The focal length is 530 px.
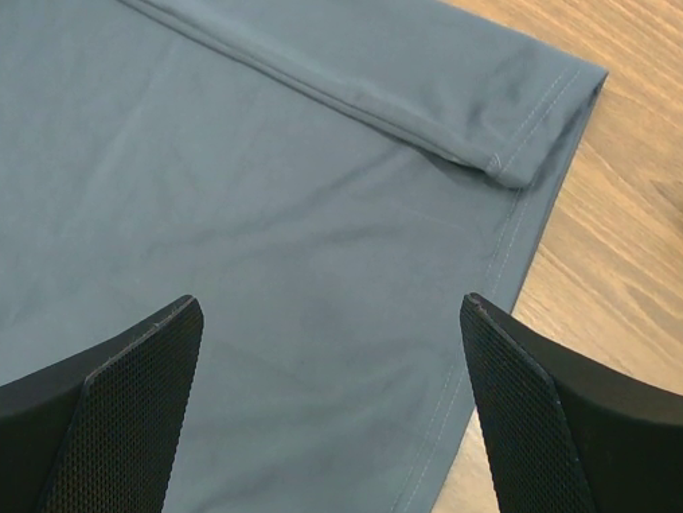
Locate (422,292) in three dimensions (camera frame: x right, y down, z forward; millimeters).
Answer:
(46, 20, 296)

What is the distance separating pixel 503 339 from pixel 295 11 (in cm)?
29.2

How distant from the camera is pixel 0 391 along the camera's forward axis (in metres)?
0.087

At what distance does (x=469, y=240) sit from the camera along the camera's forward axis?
299 mm

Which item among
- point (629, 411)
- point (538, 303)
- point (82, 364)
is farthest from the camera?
point (538, 303)

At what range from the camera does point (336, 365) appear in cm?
29.3

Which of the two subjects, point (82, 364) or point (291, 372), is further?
point (291, 372)

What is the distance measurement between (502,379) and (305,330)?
19.4 cm

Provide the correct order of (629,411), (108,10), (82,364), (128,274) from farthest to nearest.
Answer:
1. (108,10)
2. (128,274)
3. (82,364)
4. (629,411)

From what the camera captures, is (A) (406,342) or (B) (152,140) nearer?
(A) (406,342)

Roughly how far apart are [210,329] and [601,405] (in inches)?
10.06

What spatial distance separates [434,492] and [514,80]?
0.785ft

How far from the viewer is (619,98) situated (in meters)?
0.308

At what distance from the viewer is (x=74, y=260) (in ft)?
1.037

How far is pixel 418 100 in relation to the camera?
1.041ft

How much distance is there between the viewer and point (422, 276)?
29.8cm

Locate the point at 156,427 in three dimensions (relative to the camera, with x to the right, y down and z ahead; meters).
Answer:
(-0.041, 0.037, 0.117)

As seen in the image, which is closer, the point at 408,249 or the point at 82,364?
the point at 82,364

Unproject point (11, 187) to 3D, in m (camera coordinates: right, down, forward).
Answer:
(-0.206, -0.043, 0.328)

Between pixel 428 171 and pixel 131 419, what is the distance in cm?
23.9

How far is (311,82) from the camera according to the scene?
324 mm

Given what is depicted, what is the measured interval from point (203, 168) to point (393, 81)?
0.419 ft

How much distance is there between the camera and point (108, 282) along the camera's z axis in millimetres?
312
